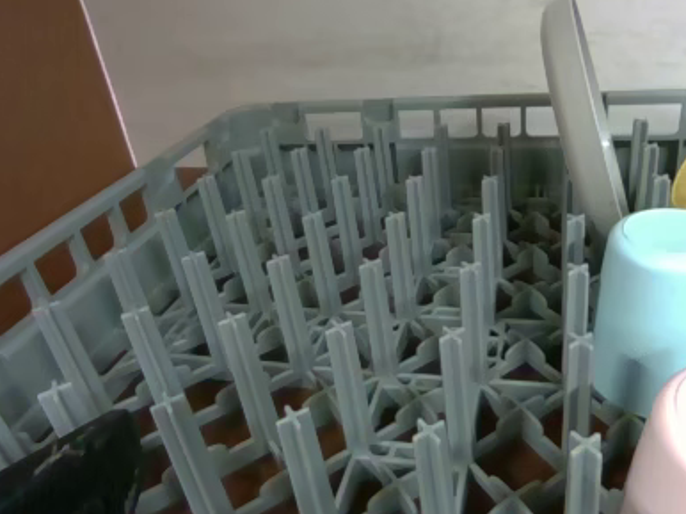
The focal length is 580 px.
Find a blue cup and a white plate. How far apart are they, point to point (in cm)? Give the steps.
Blue cup: at (670, 260), depth ≈ 25.8 cm
White plate: at (576, 100), depth ≈ 31.5 cm
Gap in the image plane ≈ 8.9 cm
Depth gap = 31.5 - 25.8 = 5.7 cm
Straight-line distance = sqrt(gap in the image plane^2 + depth gap^2) = sqrt(8.9^2 + 5.7^2) = 10.6 cm
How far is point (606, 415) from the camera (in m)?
0.302
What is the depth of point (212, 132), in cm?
52.4
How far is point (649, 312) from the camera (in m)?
0.263
